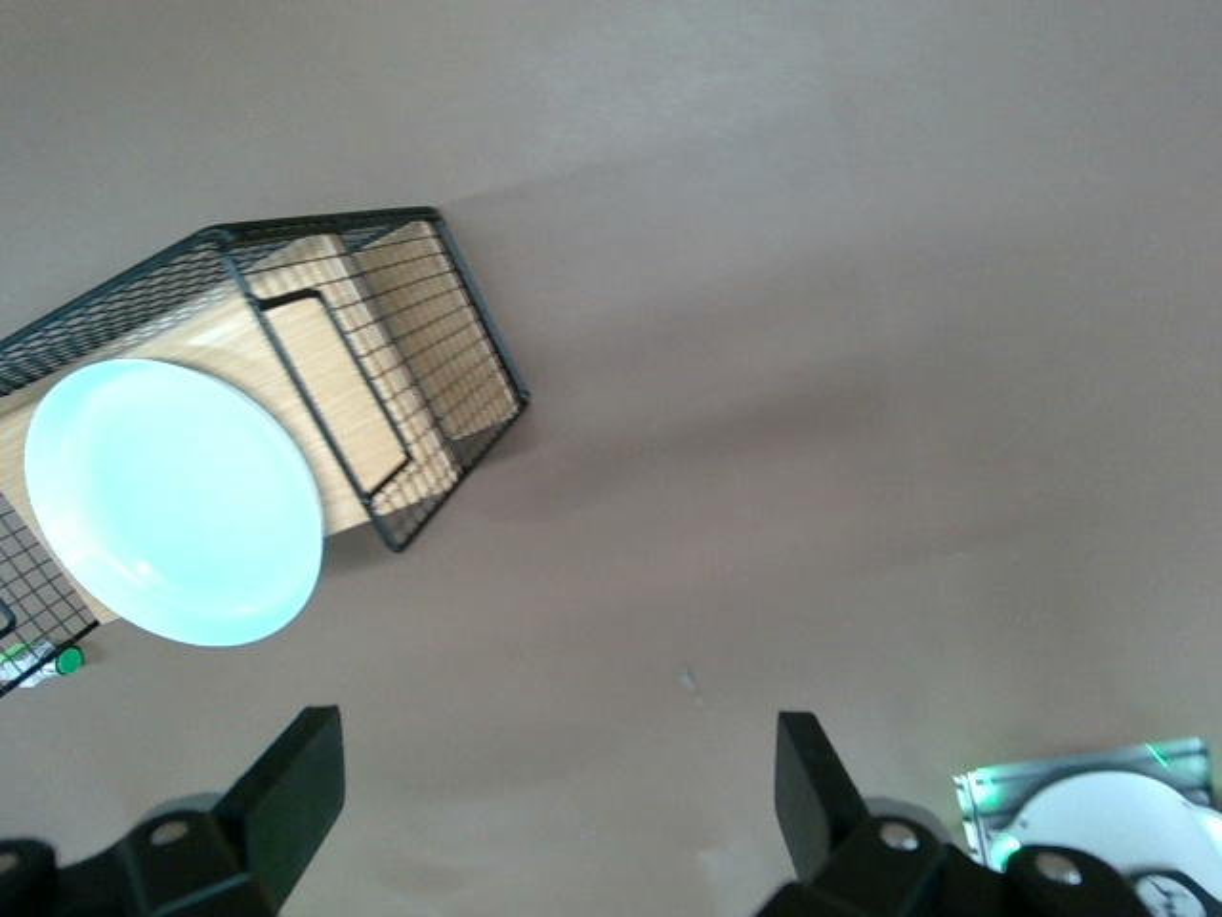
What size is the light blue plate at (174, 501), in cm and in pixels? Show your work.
True span: about 18.7 cm
Edge pixels: (46, 397), (304, 603)
Span in pixels = sqrt((304 - 46)^2 + (603 - 397)^2) = 330 px
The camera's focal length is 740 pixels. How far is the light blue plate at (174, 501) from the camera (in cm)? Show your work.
Depth = focal length * true span / span in pixels = 740 * 18.7 / 330 = 41.9 cm
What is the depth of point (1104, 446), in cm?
52.2
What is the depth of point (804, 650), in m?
0.618
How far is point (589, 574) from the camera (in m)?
0.619
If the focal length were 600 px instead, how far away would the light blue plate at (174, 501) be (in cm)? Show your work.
Depth = focal length * true span / span in pixels = 600 * 18.7 / 330 = 34.0 cm
